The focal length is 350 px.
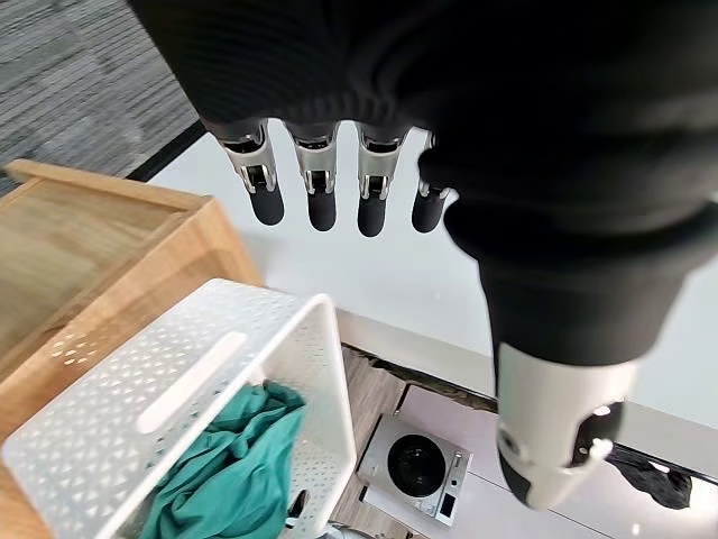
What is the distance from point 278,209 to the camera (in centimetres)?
17.4

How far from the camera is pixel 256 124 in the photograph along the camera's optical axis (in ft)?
0.37

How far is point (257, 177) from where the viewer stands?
0.497ft

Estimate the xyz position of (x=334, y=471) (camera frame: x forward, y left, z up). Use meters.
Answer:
(0.500, 0.043, -0.253)

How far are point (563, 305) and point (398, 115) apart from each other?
46mm

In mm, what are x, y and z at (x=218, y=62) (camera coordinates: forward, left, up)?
(69, 28, 44)

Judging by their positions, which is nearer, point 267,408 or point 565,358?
point 565,358

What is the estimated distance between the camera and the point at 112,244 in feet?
1.10

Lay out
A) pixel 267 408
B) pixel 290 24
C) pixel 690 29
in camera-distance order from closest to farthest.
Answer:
pixel 690 29 → pixel 290 24 → pixel 267 408

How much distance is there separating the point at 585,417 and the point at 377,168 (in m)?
0.11

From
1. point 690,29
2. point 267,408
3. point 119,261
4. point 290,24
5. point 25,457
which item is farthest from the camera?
point 267,408

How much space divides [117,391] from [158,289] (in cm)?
9.5

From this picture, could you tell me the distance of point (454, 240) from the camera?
0.07 meters

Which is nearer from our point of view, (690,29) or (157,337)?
(690,29)

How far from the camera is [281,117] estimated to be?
83 millimetres

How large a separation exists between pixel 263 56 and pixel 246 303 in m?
0.26

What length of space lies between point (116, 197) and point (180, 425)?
29.4 centimetres

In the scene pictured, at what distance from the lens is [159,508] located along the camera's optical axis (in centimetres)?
32.8

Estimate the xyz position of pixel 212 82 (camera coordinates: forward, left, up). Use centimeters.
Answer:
(7.5, 3.2, 4.4)

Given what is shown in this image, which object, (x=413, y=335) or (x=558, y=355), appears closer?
(x=558, y=355)

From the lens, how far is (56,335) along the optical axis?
0.858ft

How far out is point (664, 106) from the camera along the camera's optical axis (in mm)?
39

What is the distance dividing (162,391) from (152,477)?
60mm
